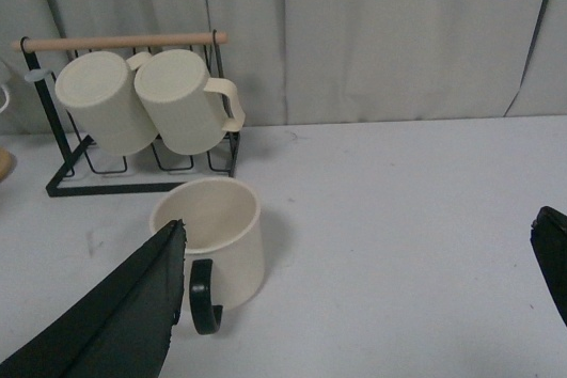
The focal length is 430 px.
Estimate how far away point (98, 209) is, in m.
0.499
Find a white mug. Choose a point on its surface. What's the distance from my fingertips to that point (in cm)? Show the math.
Where the fingertips would meet: pixel (340, 222), depth ≈ 10.0 cm
White mug: pixel (94, 87), depth ≈ 42.4 cm
Ahead = object depth - fingertip depth = 42.4 - 10.0 = 32.4 cm
Right of the fingertips ≈ -22.1 cm
Down from the fingertips ≈ -6.3 cm
Straight-line distance = √(ahead² + right² + down²) = √(32.4² + (-22.1)² + (-6.3)²) = 39.7 cm
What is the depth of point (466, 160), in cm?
56.6
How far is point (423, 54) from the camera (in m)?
0.579
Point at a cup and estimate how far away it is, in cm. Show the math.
Position in the image: (217, 207)
Edges: (190, 183), (244, 301)
Size in the image = √((244 - 190)² + (301 - 183)²) = 130 px
Actual size ≈ 11.8 cm
Distance = focal length · actual size / size in the image = 430 · 11.8 / 130 = 39.0 cm
